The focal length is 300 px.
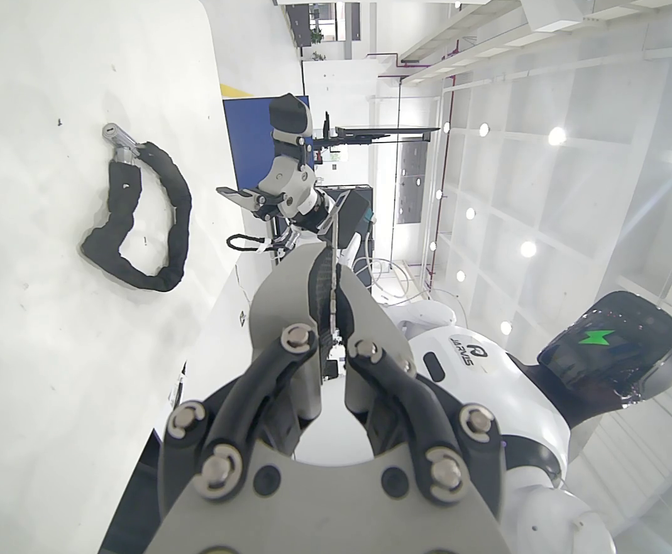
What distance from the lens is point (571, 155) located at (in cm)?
397.2

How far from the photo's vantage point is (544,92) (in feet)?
13.865

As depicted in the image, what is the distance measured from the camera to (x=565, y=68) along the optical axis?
386.7 centimetres

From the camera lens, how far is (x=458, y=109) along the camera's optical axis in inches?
239.70

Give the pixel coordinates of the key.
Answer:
(334, 243)

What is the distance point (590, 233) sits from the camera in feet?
12.610

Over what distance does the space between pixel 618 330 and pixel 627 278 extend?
169.66 inches

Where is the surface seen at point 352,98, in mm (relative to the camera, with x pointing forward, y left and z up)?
(6460, -361, 3929)

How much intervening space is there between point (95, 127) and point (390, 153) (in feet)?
22.538

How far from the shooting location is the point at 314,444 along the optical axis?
0.498 m

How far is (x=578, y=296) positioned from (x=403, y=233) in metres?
3.845

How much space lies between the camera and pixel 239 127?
3.964 feet

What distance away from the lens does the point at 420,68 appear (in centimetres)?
656.5

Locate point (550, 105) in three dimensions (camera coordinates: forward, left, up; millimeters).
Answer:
(4137, -3116, 2485)

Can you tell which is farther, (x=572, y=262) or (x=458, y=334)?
(x=572, y=262)

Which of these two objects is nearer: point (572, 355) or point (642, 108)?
point (572, 355)

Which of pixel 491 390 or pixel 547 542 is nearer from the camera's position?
pixel 547 542

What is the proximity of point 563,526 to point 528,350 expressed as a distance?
553.3 centimetres
